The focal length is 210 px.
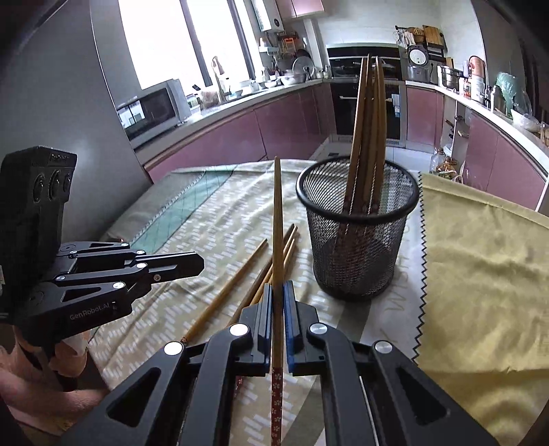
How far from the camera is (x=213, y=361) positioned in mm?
61

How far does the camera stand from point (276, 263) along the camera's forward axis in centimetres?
12.5

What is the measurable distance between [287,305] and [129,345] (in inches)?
8.36

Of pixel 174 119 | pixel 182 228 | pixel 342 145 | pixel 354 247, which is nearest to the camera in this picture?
pixel 354 247

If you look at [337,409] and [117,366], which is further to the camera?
[117,366]

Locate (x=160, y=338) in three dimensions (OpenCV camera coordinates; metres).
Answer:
(-0.123, 0.107, 0.181)

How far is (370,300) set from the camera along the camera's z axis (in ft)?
0.551

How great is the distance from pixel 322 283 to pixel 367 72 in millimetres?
202

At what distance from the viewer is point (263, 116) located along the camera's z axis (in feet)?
3.722

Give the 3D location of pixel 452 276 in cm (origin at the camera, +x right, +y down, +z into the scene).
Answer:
(17.9, 3.9, 15.5)

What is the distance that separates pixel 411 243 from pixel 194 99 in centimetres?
163.0

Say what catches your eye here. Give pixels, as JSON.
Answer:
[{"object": "wooden chopstick", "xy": [277, 219]}, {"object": "yellow cloth", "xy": [480, 260]}, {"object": "black mesh holder", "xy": [357, 247]}]

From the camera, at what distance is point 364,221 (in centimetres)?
10.8

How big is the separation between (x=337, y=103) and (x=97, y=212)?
2.360m

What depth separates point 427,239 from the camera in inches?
7.70

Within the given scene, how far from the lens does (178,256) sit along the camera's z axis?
140mm

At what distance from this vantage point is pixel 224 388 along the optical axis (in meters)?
0.051

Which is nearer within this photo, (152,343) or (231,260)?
(152,343)
